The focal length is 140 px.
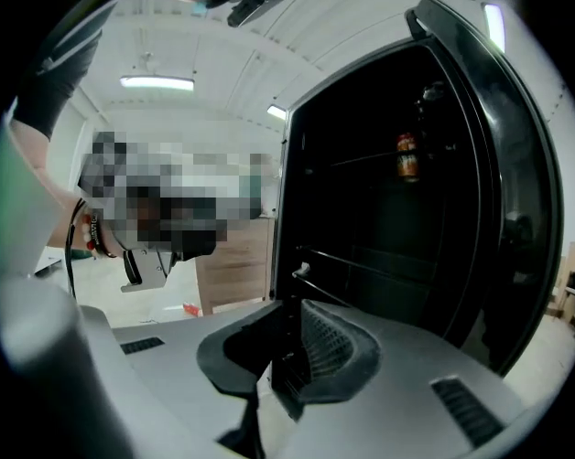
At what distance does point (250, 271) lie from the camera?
0.918m

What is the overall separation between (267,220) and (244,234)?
19.1cm

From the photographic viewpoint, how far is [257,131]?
3.383 m

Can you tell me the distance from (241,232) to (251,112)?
332.2 cm

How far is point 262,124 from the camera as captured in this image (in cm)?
311.1

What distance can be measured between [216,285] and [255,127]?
3.971 m

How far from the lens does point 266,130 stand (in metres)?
3.337

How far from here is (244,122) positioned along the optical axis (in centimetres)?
299.6

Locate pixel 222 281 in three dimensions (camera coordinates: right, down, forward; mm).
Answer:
(-409, 322, 790)

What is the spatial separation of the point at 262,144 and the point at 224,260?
450.1cm

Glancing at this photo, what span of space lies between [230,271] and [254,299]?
1.032 ft

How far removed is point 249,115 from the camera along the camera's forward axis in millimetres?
2736

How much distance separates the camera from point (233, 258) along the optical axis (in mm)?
836

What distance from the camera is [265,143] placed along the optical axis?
13.152ft

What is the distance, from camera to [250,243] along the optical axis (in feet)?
2.963

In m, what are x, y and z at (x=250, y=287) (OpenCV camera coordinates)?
(-0.265, 0.414, 0.927)

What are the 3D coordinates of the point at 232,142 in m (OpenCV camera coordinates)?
(-1.730, -2.731, 3.761)
